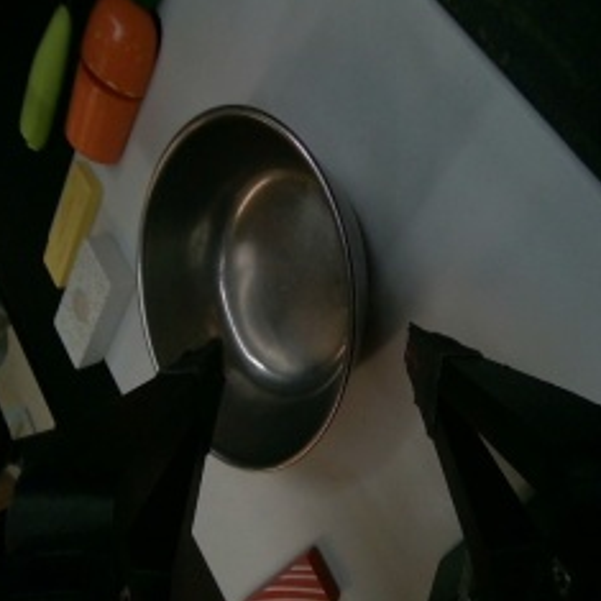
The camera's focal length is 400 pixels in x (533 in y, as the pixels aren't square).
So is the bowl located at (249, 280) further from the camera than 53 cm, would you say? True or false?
False.
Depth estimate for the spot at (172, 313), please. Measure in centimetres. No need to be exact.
The distance from the camera to the spot at (172, 313) is 20 cm.
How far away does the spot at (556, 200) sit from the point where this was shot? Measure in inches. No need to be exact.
The range from the camera to the spot at (556, 200) is 6 in.
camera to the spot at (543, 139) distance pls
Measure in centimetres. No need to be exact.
Looking through the camera, the spot at (543, 139) is about 15 cm away.
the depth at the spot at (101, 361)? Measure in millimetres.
The depth of the spot at (101, 361) is 312 mm.
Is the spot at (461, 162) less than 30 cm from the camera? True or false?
True.
